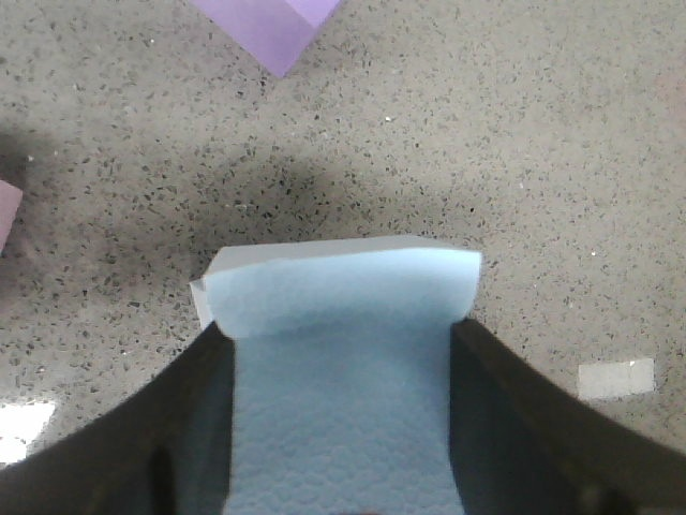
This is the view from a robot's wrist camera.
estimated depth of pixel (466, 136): 282 millimeters
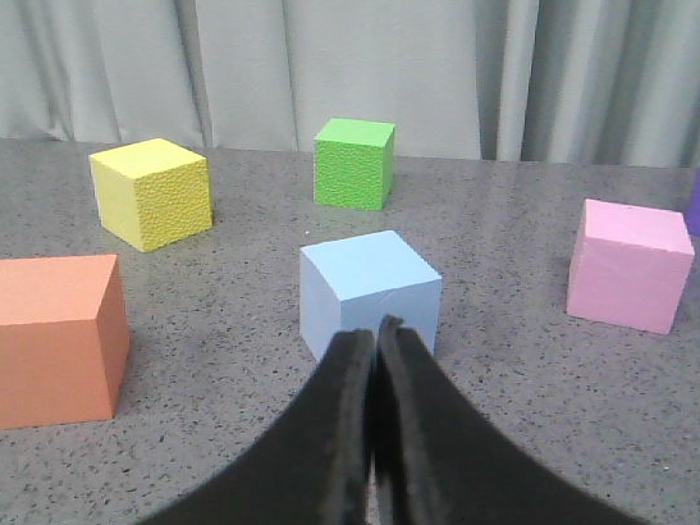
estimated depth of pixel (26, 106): 654 millimeters
